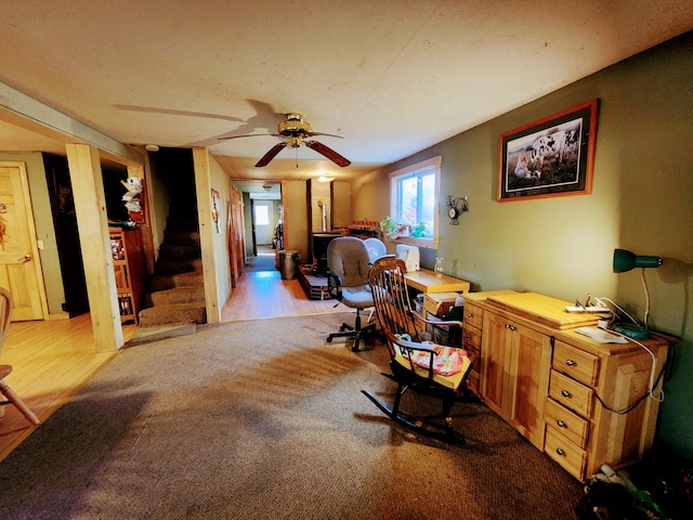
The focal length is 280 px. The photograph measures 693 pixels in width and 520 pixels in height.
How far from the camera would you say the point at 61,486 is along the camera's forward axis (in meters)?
1.50

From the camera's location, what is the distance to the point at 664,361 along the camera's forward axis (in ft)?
4.78

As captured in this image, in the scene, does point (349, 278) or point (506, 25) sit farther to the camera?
point (349, 278)

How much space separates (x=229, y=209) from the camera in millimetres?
5625

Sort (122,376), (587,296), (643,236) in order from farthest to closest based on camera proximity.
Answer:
(122,376)
(587,296)
(643,236)

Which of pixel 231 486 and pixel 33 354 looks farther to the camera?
pixel 33 354

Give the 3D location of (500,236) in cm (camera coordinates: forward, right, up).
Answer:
(257, 140, 21)

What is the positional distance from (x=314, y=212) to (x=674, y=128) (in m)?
5.88

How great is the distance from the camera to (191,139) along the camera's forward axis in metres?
3.19

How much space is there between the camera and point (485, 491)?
146cm

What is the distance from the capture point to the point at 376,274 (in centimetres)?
223

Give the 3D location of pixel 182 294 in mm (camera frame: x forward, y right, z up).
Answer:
(4016, -2337, -486)

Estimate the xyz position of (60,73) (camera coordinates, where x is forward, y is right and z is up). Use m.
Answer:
(1.73, -1.76, 1.15)

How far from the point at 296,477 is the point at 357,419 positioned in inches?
22.6

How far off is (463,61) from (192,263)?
444cm

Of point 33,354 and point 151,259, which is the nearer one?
point 33,354

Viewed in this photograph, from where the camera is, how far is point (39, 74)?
1.75 m

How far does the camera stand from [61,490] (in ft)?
4.85

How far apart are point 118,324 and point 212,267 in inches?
46.6

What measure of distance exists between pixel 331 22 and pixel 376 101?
3.17ft

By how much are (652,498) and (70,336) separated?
5.32m

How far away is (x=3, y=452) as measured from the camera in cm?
174

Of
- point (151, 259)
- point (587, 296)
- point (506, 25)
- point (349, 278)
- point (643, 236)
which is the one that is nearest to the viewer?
point (506, 25)
